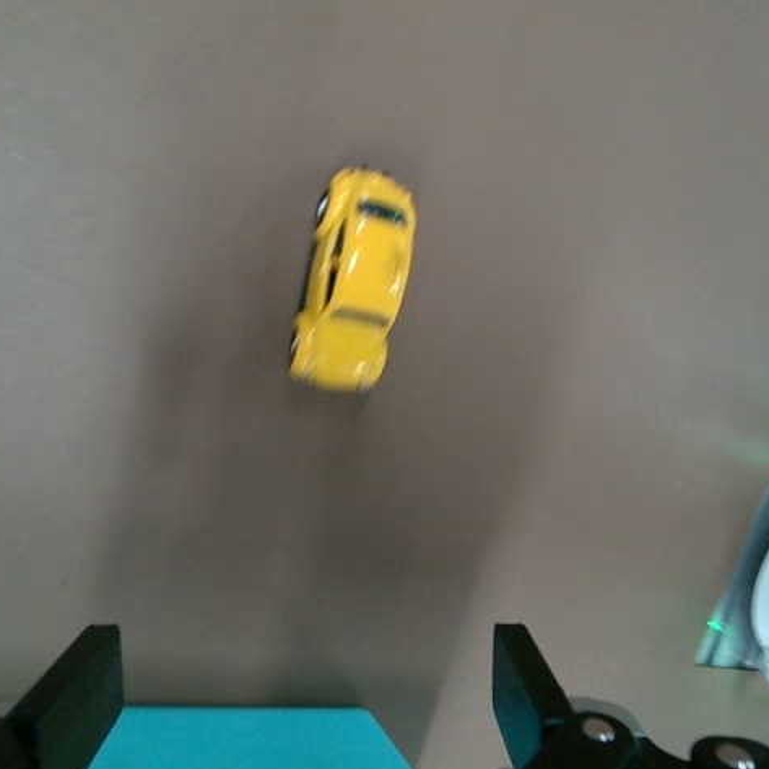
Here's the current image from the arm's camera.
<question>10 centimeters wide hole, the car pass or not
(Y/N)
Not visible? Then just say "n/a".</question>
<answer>Y</answer>
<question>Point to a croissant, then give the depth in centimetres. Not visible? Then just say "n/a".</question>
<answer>n/a</answer>
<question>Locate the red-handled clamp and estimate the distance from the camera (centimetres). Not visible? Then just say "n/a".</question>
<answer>n/a</answer>
